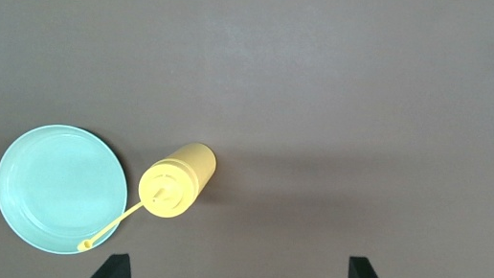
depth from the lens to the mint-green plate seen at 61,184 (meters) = 0.571
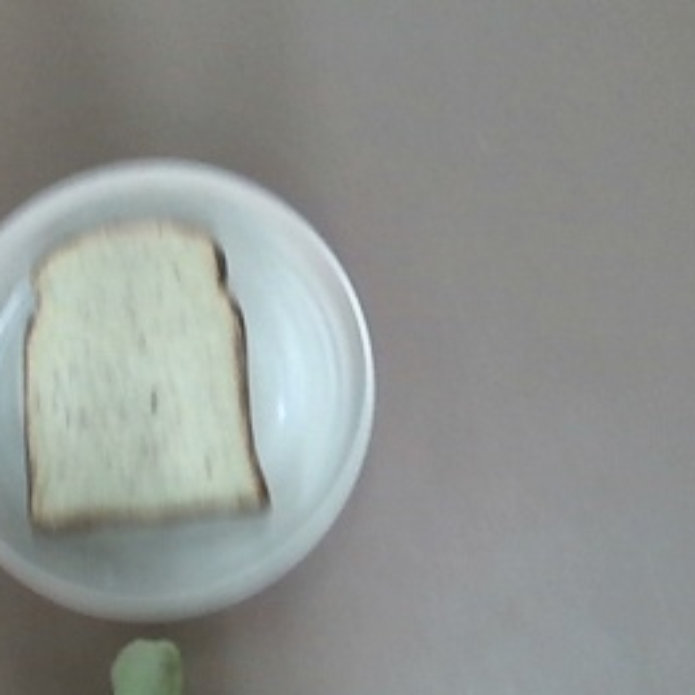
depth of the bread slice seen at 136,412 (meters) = 0.459
